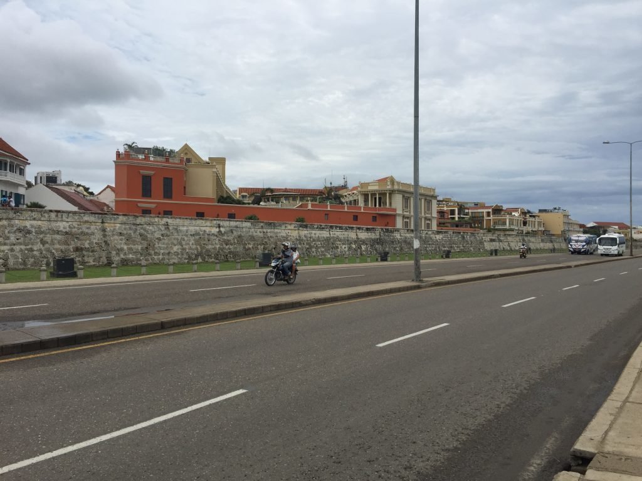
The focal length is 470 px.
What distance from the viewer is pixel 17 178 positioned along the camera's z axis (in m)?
52.6

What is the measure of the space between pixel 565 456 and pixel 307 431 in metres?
2.36

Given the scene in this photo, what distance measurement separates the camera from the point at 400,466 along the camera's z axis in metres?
3.96

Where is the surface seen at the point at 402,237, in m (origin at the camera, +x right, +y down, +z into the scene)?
(10.24, -0.43, 59.41)

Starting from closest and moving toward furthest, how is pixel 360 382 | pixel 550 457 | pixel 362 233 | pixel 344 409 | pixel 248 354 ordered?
pixel 550 457, pixel 344 409, pixel 360 382, pixel 248 354, pixel 362 233

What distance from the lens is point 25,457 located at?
12.9ft

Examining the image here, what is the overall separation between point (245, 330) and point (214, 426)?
4.89 meters

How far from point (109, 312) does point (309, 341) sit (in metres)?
5.90

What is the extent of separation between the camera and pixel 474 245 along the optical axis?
7094 cm

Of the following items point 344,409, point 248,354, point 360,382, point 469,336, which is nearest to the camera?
point 344,409

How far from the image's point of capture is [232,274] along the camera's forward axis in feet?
80.9

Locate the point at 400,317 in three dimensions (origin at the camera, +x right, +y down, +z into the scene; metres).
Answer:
(1.87, 1.83, 11.11)

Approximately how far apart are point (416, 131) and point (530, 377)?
45.5ft

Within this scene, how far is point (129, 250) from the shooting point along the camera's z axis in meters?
33.0

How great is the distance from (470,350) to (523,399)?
7.57 ft

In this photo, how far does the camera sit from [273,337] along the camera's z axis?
8742 millimetres

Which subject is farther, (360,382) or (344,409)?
(360,382)

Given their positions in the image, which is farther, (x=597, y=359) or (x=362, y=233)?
(x=362, y=233)

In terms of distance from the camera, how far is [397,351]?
7793 mm

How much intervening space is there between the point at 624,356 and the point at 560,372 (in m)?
1.96

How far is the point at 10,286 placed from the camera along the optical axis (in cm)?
1808

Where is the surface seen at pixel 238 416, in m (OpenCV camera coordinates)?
(-0.85, 1.83, 4.88)

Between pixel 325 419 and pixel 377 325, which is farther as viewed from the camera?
pixel 377 325
